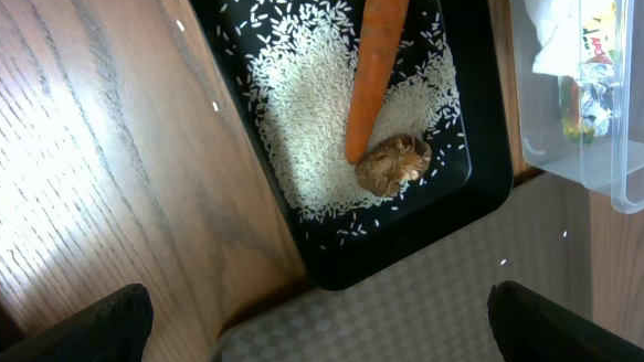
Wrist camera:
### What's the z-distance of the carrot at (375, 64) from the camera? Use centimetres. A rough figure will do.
25cm

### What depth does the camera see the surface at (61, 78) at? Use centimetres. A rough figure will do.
21cm

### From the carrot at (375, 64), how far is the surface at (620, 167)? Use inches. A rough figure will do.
8in

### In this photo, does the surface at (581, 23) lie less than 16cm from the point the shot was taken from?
no

